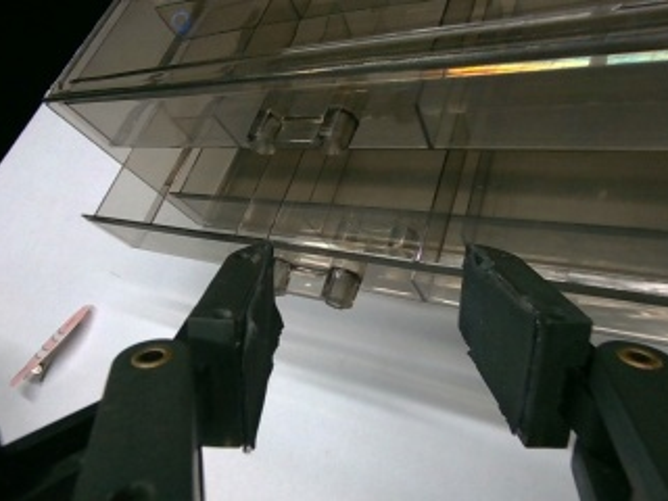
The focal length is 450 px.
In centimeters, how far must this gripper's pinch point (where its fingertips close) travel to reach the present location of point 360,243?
7.6

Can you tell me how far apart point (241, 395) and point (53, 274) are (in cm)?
28.0

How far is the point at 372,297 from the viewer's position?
7.69 inches

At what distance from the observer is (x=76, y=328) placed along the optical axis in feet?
0.865

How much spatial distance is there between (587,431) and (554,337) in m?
0.015

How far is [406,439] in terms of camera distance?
0.538 feet

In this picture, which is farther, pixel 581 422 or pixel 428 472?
pixel 428 472

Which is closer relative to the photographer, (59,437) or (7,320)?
(59,437)

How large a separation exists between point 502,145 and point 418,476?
114 mm

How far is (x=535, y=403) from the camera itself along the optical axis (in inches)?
2.94

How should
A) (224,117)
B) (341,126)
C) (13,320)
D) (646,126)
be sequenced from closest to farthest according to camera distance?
(646,126)
(341,126)
(224,117)
(13,320)

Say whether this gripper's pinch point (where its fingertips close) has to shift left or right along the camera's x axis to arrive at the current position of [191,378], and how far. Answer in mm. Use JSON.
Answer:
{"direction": "left", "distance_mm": 28}

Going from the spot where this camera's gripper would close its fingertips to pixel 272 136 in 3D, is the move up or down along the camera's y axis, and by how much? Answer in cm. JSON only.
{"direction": "up", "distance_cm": 4.3}

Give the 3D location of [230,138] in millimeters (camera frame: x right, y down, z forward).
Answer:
(-36, -39, 160)

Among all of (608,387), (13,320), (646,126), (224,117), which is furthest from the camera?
(13,320)

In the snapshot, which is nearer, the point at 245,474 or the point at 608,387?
the point at 608,387

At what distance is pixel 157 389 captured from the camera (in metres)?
0.062

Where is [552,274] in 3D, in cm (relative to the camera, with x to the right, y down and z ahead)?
(8.0, 0.9, 16.6)

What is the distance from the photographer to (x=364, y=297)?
0.646ft

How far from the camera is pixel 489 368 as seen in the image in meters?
0.088

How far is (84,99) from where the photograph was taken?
0.165 metres

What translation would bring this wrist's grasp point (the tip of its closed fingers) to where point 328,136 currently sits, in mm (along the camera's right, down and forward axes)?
(-10, -40, 12)

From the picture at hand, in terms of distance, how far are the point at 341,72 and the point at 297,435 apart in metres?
0.138

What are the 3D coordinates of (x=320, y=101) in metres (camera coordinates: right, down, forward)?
(-0.004, -0.041, 0.125)

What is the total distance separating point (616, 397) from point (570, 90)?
2.58 inches

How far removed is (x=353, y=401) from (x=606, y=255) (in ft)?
0.346

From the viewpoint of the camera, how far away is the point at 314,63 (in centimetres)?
11.7
